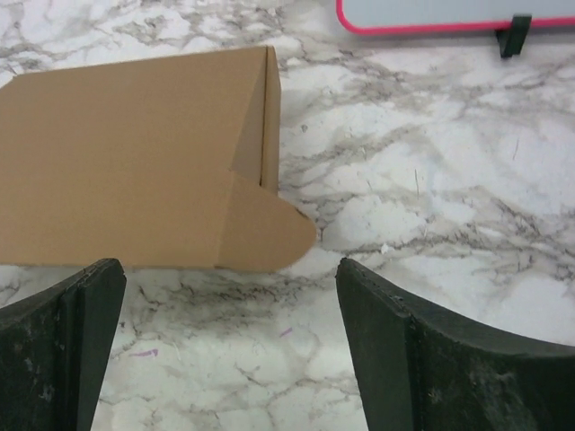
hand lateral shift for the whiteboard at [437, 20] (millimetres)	178 right
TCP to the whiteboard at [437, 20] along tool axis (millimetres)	271
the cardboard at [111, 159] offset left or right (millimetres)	73 left
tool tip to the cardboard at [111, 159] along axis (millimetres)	95
